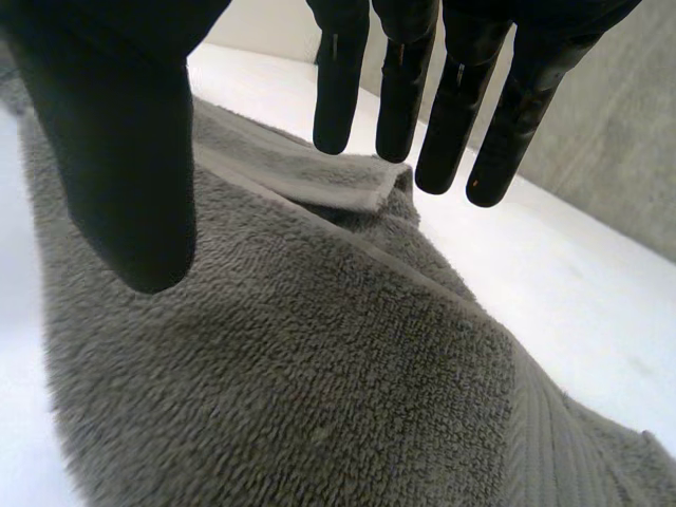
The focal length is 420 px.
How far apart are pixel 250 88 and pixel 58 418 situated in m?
0.51

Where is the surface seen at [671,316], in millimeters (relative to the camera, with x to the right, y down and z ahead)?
(308, 61, 376)

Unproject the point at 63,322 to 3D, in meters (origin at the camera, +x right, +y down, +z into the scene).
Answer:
(-0.103, 0.028, 0.157)

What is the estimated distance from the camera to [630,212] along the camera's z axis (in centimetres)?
55.4

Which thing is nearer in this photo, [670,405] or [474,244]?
[670,405]

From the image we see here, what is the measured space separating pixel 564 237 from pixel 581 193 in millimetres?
175

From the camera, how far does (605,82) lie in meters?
0.55

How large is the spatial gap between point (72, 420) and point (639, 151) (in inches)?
25.77

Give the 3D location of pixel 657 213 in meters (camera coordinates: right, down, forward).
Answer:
(0.418, -0.047, 0.532)

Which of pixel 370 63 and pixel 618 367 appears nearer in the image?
pixel 618 367

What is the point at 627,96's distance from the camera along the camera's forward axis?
53.5cm

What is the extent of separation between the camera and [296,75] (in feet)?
2.40

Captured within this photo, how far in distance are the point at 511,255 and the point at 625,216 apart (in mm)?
311

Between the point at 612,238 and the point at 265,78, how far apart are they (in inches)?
20.97

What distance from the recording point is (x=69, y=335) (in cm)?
15.4

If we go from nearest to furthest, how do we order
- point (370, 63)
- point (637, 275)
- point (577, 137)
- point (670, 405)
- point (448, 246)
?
point (670, 405), point (448, 246), point (637, 275), point (577, 137), point (370, 63)

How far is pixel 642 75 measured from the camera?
52.1 cm

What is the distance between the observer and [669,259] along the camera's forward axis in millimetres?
530

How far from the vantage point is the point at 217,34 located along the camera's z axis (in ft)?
2.39

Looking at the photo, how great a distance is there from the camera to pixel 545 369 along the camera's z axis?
241 mm

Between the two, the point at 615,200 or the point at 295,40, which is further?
the point at 295,40

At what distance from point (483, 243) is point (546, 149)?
34.4 cm

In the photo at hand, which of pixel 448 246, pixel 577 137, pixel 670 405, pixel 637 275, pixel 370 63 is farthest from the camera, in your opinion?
pixel 370 63
